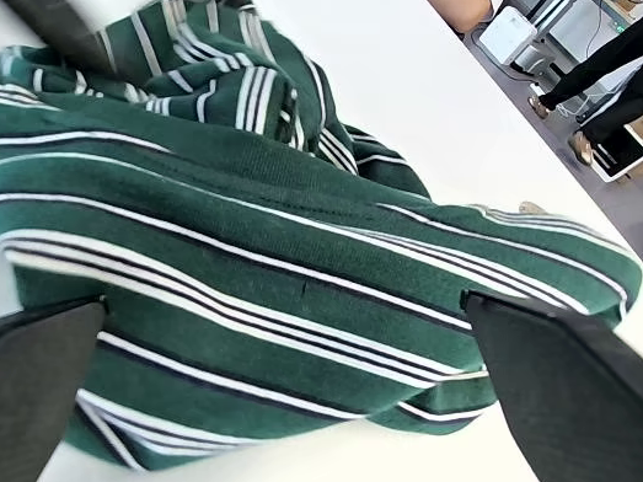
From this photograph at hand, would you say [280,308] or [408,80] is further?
[408,80]

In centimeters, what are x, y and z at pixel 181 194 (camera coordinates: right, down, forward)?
(-4.3, -1.4, 11.1)

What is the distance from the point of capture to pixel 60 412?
0.071 m

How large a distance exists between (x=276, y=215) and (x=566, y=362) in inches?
3.29

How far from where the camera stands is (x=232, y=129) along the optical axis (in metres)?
0.131

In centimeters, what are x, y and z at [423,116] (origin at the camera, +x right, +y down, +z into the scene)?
(8.2, -10.0, 31.1)

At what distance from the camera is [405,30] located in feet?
1.280

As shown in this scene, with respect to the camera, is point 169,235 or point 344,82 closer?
point 169,235

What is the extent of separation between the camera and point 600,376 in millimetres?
58

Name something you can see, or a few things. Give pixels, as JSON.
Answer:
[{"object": "white box", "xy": [509, 36]}]

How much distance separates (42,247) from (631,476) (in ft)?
0.415

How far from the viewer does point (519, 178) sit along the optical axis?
1.066 feet

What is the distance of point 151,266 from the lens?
103 millimetres

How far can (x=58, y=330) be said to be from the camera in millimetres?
69

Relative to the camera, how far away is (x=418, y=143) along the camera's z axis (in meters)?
0.286

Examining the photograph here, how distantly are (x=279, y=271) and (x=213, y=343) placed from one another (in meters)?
0.029

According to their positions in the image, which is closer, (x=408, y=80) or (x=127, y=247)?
(x=127, y=247)

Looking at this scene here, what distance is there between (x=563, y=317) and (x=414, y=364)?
0.065 metres
